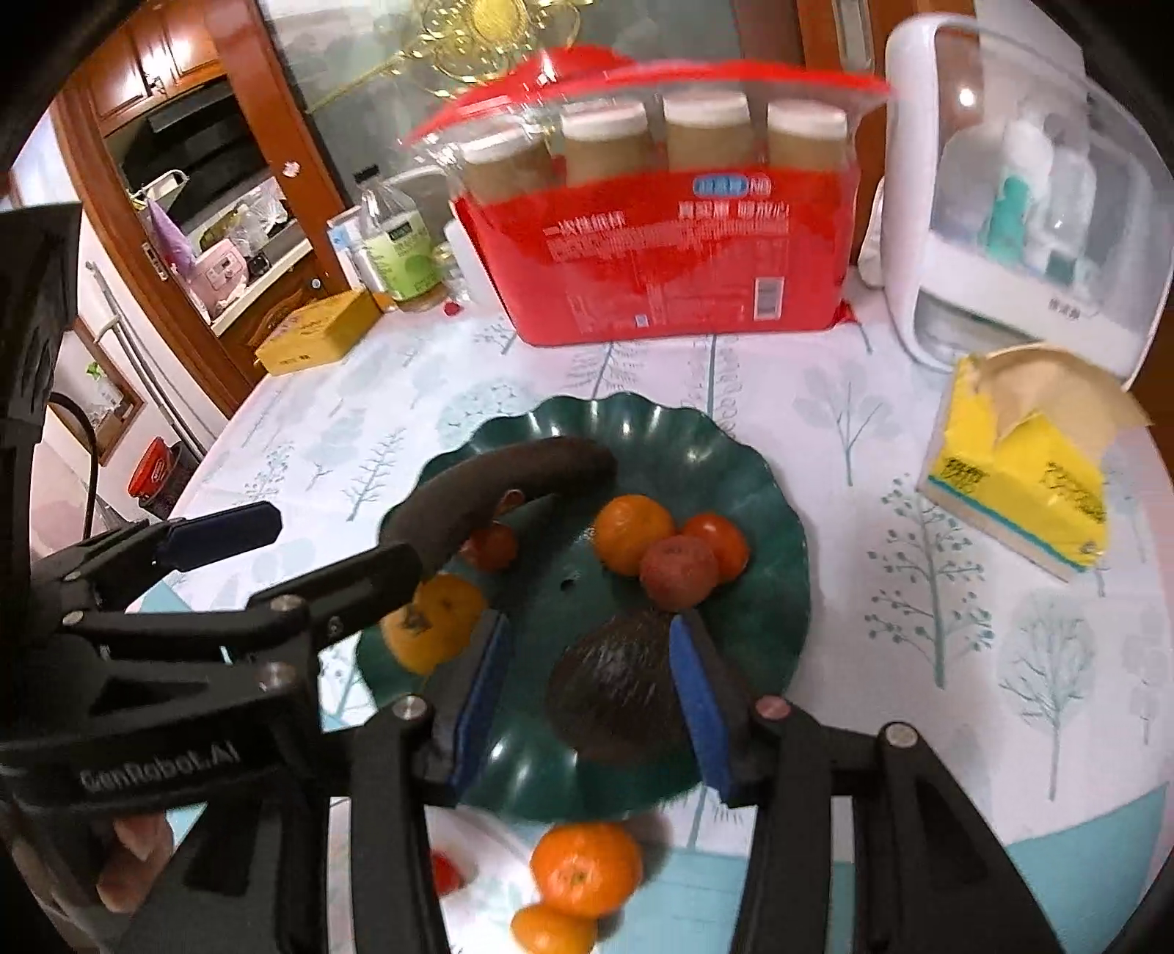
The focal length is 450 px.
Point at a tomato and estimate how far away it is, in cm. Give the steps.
Pixel: (711, 528)
Edge pixels: (697, 514), (742, 571)
Apparent span = √((742 - 697)² + (571 - 514)²) = 73 px
Real span ≈ 3.4 cm
Depth = focal length · real span / apparent span = 450 · 3.4 / 73 = 21.0 cm
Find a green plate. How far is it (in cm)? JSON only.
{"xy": [674, 455], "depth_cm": 25.5}
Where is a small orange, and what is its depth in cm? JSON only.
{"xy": [588, 869], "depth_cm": 12.8}
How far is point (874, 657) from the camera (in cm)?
17.8
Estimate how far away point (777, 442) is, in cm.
26.2
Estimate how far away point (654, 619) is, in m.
0.165
